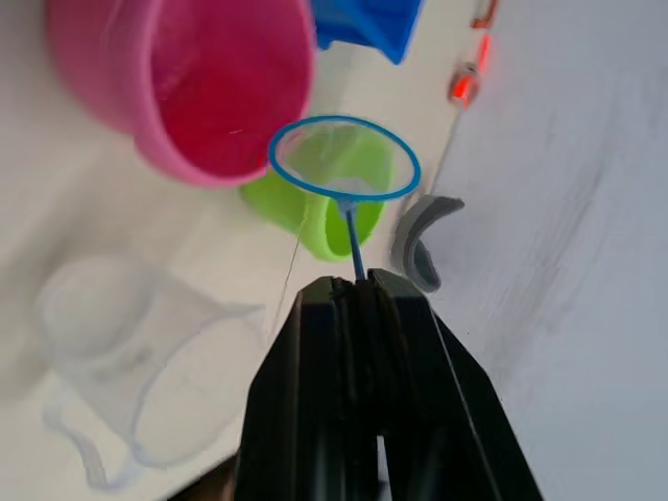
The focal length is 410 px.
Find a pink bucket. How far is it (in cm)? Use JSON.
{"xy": [203, 78], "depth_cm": 24.7}
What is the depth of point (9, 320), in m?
0.23
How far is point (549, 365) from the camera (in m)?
0.69
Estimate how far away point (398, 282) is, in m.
0.08
